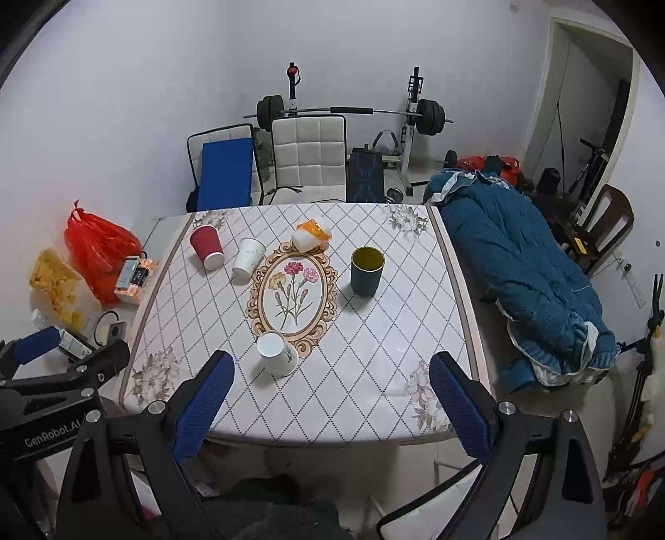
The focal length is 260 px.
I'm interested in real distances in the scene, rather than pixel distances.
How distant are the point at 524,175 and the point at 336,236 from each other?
3.01m

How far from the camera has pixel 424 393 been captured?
18.26 inches

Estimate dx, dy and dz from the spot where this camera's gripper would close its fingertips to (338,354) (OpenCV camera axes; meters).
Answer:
(0.016, 0.113, 0.394)

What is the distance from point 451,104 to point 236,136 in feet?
6.52

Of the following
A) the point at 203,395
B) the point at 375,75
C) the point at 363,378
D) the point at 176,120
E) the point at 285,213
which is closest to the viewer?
the point at 203,395

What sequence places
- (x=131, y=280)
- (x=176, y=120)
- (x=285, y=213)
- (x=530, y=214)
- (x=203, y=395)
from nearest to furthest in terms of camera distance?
(x=203, y=395)
(x=131, y=280)
(x=285, y=213)
(x=176, y=120)
(x=530, y=214)

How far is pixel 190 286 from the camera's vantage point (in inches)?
24.98

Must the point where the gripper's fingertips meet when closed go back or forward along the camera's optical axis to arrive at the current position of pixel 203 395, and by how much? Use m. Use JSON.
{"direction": "back", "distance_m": 0.038}

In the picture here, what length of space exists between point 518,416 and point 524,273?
1318mm

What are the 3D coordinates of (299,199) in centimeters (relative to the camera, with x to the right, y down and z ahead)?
(-16.9, -45.4, 134.0)

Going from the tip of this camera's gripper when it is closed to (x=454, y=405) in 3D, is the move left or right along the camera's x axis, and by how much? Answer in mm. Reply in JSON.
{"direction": "right", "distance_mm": 52}

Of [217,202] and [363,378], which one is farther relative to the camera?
[217,202]

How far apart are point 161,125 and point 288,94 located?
4.472 feet

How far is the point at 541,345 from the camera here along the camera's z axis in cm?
83.6

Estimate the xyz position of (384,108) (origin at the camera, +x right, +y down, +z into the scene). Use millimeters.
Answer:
(494, -1590, 1915)

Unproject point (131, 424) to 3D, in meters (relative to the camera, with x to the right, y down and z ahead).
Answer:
(-0.072, 0.051, 0.061)

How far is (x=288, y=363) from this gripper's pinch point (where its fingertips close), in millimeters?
369

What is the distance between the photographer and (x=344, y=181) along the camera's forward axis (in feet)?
4.56

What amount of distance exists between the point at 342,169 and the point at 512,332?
1.25 meters

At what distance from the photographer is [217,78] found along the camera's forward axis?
1.26 metres

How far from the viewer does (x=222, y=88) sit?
1.38 meters

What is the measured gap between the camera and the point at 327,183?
1403 millimetres

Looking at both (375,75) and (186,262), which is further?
(375,75)

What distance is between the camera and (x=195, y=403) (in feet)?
0.27

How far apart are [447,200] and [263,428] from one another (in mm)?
1728

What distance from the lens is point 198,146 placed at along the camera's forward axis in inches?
45.79

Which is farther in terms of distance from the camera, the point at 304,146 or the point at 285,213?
the point at 304,146
